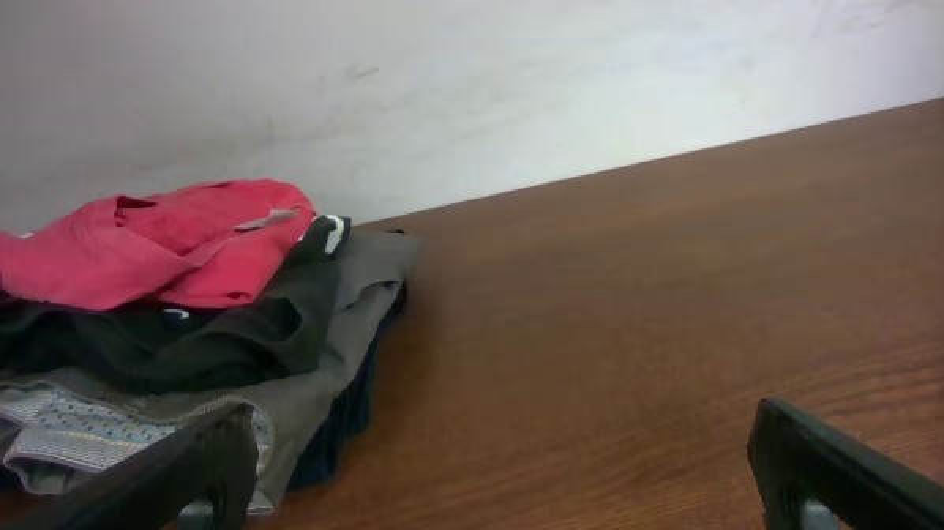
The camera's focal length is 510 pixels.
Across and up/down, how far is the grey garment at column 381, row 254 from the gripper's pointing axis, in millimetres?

98 millimeters to the left and 111 millimeters down.

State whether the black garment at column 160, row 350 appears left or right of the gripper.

Left.

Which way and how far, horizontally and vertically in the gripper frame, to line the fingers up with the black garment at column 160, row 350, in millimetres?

197 millimeters to the left and 108 millimeters down.

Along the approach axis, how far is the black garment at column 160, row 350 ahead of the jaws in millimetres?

162 millimeters.

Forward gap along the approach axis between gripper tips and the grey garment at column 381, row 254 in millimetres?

288 millimeters.

